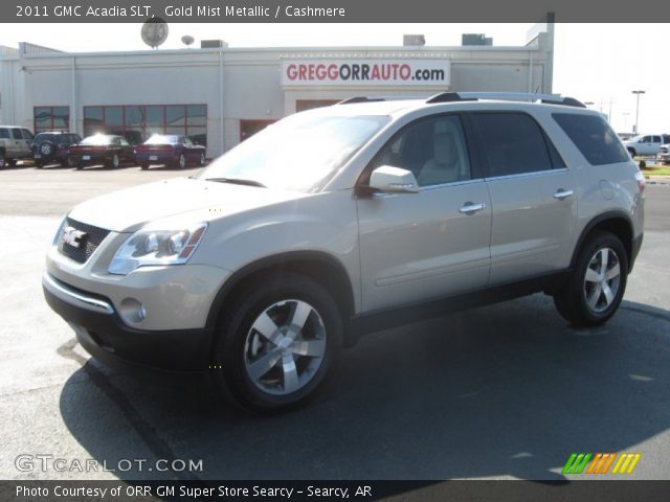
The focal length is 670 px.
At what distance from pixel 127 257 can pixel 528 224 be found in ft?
9.62

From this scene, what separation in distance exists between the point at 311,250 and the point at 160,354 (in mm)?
1014

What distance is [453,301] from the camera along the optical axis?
466 centimetres

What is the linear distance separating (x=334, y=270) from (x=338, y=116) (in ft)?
4.51

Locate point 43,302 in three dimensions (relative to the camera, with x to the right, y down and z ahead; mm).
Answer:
(-2786, 495, 6426)

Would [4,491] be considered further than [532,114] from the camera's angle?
No

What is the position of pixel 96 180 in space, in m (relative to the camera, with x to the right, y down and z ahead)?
(-8.12, -2.41, 22.92)

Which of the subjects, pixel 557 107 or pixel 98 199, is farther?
pixel 557 107

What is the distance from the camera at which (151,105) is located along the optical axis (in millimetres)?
35188

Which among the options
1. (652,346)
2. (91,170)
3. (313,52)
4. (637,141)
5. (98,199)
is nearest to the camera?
(98,199)

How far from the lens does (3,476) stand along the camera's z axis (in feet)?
10.5

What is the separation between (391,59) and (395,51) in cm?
178

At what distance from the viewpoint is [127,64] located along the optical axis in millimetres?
35000

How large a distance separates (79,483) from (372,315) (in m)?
1.93

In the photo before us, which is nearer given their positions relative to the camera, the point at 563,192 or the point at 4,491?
the point at 4,491

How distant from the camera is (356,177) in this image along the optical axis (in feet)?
13.6

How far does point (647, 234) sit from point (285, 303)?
28.5 feet

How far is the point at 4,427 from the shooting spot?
3.72 metres

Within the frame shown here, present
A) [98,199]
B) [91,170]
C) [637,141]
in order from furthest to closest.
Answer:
[637,141], [91,170], [98,199]

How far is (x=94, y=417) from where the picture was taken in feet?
12.6

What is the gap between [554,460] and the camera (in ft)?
11.2

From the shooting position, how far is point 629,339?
5438mm

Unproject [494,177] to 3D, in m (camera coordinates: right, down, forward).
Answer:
(1.15, -0.53, 4.86)
